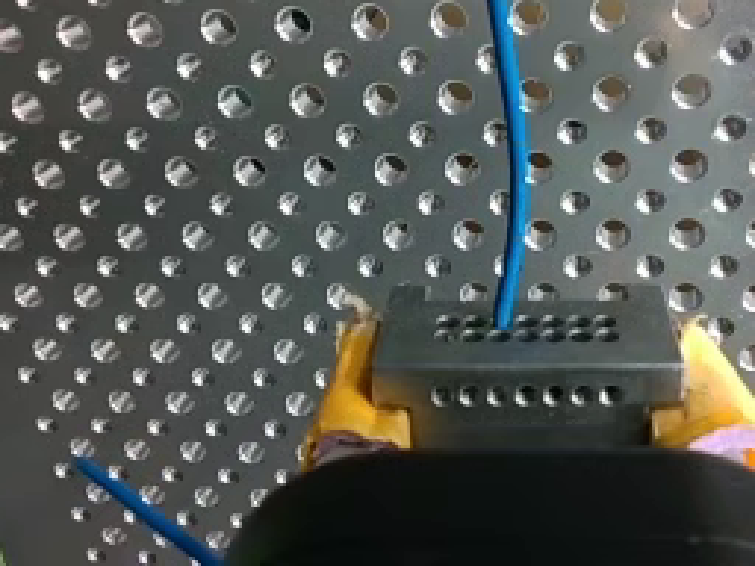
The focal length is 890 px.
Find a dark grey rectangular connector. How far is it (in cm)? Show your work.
Location: (552, 381)
Edges: (373, 367), (682, 367)
Apparent span = 682 - 373 = 309 px
True span ≈ 4.1 cm
Depth = focal length × true span / apparent span = 890 × 4.1 / 309 = 11.8 cm
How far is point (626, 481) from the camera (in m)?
0.078
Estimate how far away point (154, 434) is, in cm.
29.7
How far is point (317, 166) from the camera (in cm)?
24.9
